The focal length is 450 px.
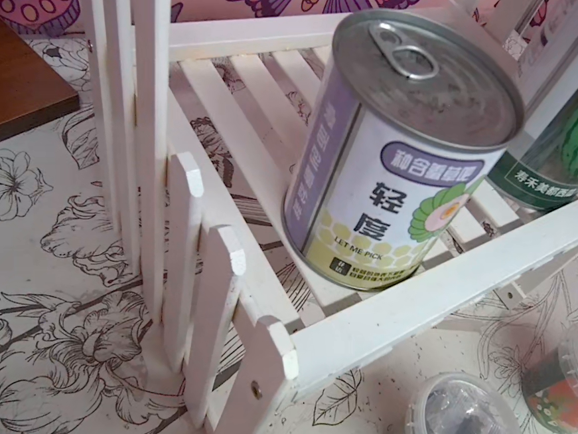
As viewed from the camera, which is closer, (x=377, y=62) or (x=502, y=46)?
(x=377, y=62)

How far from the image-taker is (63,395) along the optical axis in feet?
0.879

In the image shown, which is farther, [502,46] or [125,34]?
[502,46]

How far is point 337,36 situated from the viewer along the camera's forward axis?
0.538 feet

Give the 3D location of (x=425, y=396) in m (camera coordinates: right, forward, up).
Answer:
(0.079, 0.247, -0.098)

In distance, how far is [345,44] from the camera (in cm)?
16.5

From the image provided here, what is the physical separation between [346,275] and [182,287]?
78 mm

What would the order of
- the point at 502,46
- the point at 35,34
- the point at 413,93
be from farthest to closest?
1. the point at 35,34
2. the point at 502,46
3. the point at 413,93

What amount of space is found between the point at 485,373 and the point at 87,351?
0.294m

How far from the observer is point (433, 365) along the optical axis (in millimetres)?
337

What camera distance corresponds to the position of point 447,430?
24.5 centimetres

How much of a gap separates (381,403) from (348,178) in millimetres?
207

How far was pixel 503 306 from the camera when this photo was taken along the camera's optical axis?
388 mm

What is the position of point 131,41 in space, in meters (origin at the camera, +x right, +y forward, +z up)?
(-0.068, 0.205, 0.070)

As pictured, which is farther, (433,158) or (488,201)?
(488,201)

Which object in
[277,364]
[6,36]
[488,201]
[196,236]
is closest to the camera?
[277,364]

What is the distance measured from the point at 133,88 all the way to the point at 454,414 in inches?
9.43

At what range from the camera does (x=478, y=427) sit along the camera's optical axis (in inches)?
9.82

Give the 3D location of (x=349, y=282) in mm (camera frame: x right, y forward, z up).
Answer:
(27, 196, -28)

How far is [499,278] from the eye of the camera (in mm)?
211

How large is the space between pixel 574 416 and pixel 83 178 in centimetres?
40.7

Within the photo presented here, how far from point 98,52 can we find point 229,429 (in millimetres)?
188

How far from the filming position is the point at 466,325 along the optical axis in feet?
1.203
